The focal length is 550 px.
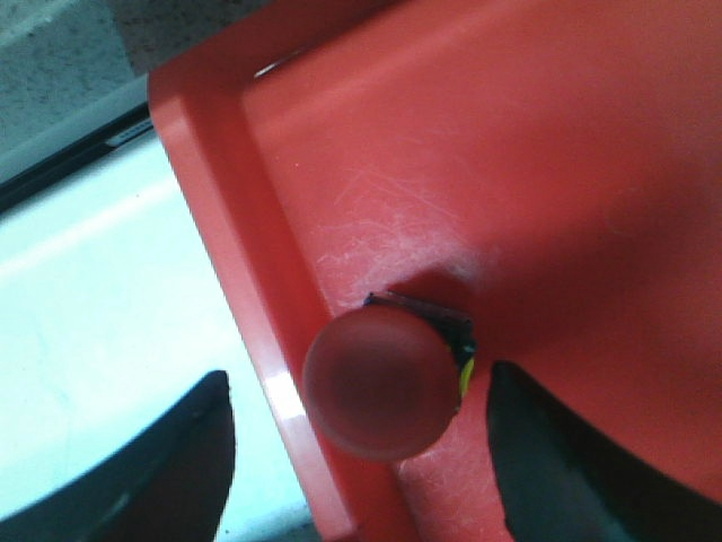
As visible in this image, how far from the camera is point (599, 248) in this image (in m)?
0.192

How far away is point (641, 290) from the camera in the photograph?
0.189 meters

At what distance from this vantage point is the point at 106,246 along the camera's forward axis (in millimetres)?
235

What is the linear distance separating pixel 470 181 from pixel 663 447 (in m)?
0.111

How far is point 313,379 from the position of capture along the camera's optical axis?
13.4 centimetres

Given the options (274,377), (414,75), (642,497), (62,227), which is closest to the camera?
(642,497)

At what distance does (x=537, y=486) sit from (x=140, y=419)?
188 millimetres

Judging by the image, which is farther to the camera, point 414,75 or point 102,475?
point 414,75

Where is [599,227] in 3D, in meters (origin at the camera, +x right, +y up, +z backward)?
(0.083, 0.010, -0.193)

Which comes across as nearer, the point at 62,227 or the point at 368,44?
the point at 368,44

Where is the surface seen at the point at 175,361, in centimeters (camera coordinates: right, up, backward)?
(-7.5, -4.3, -22.8)

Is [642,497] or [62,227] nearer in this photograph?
[642,497]

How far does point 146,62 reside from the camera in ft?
0.542

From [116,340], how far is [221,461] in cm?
15.2

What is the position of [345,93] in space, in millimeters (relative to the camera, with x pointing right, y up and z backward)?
(-4, 62, -211)

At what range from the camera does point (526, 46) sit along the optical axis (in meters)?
0.198

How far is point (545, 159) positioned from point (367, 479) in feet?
0.416

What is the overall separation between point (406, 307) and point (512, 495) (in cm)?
10.2

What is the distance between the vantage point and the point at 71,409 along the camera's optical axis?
0.238 metres

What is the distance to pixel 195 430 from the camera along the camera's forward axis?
0.089 metres

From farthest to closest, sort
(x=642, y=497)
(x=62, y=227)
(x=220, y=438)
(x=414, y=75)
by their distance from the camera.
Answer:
1. (x=62, y=227)
2. (x=414, y=75)
3. (x=220, y=438)
4. (x=642, y=497)

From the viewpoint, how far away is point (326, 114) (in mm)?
212

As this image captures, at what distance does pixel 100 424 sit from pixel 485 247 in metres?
0.174
